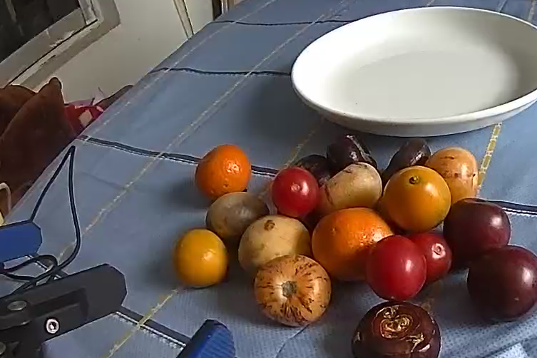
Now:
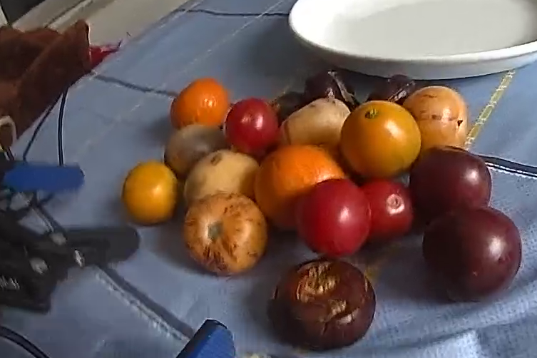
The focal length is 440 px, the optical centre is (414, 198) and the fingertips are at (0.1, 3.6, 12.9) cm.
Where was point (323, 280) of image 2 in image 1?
[399, 320]
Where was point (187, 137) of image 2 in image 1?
[229, 205]
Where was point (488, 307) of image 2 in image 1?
[523, 323]
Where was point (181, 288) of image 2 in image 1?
[259, 342]
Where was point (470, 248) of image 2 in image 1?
[508, 281]
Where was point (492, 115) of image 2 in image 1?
[492, 164]
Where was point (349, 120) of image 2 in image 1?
[390, 184]
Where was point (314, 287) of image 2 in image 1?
[393, 327]
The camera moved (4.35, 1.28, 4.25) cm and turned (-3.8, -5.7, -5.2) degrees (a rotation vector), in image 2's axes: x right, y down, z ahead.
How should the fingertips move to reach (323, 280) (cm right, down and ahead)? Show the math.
In image 1: (399, 320)
Lens distortion: small
With the camera's turn undone = (399, 320) rotated by (3.8, 5.7, 5.2) degrees = (433, 289)
Shift in x = 433 - 323 = 110 px
Pixels from centre = 433 - 414 = 19 px
Depth = (focal length * move right - pixels from centre * move ahead) / shift = (440 * 4.35 - 19 * 4.25) / 110 = (1914 - 80.75) / 110 = 1833.25 / 110 = 16.7 cm
Right of the camera = (x - centre x) * depth / focal length = (323 - 414) * 16.7 / 440 = -3.5 cm
Down from the camera = (y - centre y) * depth / focal length = (280 - 198) * 16.7 / 440 = 3.1 cm
From the fingertips = (right, down, depth) - fingertips = (-3.5, 3.1, 16.7) - (0.1, 3.6, 12.9) = (-3.6, -0.5, 3.8) cm
Between the fingers? no
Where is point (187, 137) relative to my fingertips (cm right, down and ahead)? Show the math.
In image 1: (229, 205)
Lens distortion: too large to triangulate
Estimated depth: about 23.4 cm
Right of the camera: about -13.5 cm
Down from the camera: about -3.6 cm
From the fingertips = (right, down, depth) - fingertips = (-13.5, -3.6, 23.4) - (0.1, 3.6, 12.9) = (-13.6, -7.2, 10.5) cm
Between the fingers? no
